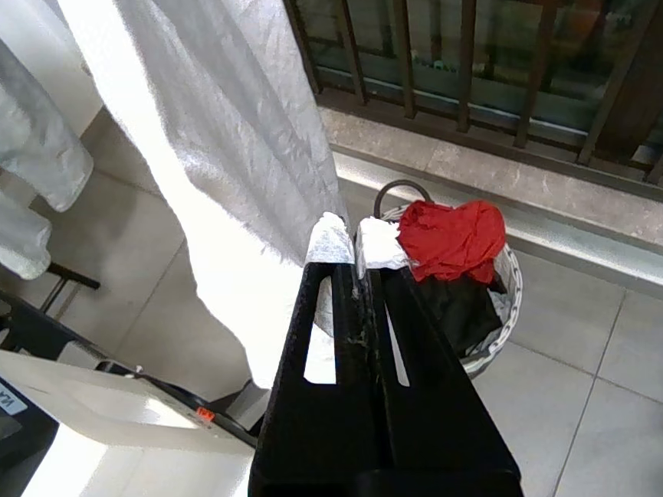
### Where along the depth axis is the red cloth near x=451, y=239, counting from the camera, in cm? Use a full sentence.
The red cloth near x=451, y=239 appears at a camera distance of 95.3 cm.

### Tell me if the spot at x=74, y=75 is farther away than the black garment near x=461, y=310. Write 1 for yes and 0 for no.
1

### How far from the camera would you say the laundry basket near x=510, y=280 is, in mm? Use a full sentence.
The estimated depth of the laundry basket near x=510, y=280 from the camera is 971 mm.

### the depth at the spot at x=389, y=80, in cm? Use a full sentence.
The spot at x=389, y=80 sits 108.8 cm from the camera.

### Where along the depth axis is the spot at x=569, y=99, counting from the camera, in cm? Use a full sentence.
The spot at x=569, y=99 lies at roughly 93.4 cm from the camera.

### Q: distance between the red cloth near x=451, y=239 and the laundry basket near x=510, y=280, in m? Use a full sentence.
The real-world distance between the red cloth near x=451, y=239 and the laundry basket near x=510, y=280 is approximately 0.143 m.

